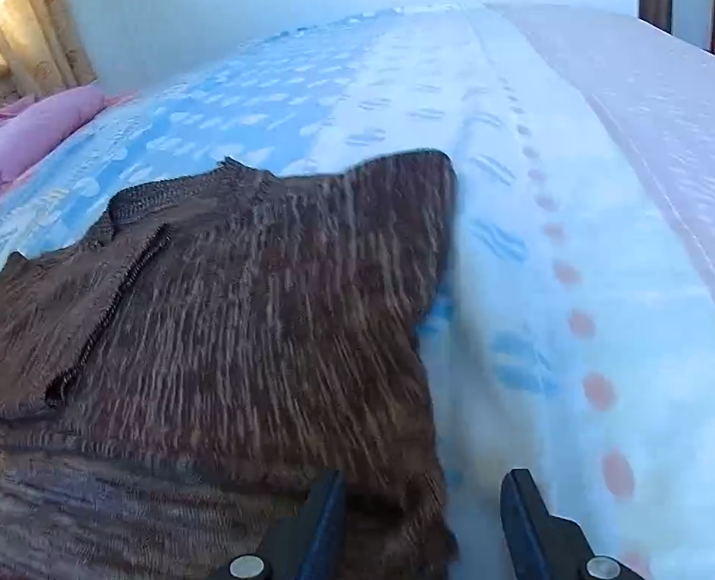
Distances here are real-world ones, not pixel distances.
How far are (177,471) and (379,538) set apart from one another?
0.077 metres

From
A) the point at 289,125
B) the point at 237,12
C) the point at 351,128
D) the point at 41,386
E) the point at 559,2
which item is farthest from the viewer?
the point at 237,12

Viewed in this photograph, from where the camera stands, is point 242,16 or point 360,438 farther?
point 242,16

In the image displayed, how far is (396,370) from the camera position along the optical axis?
0.474 ft

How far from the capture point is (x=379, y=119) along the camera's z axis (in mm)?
353

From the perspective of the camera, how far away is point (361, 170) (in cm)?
23.8

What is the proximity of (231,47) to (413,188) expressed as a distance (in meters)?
2.228

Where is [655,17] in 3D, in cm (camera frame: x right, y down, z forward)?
(226.7, -240.4, 261.7)

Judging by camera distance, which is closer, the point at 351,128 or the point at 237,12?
the point at 351,128

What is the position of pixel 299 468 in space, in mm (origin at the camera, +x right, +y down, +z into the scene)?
(-19, 53, 128)

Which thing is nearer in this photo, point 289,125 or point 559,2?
point 289,125

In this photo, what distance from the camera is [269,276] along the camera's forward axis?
20.4cm

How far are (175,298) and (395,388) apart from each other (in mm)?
133

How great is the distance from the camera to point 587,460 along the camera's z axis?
0.378ft

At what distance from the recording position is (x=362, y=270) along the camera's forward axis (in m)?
0.185

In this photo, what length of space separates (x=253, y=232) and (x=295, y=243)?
1.41 inches

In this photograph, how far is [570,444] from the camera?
0.121 metres

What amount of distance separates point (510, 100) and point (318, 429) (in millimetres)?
325

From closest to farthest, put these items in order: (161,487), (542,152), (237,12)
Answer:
(161,487)
(542,152)
(237,12)

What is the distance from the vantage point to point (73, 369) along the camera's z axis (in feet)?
0.637

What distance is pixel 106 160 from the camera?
0.542 m

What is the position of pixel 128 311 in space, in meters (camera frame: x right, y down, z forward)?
(-0.124, 0.007, 0.221)

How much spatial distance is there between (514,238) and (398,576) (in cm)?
15.9
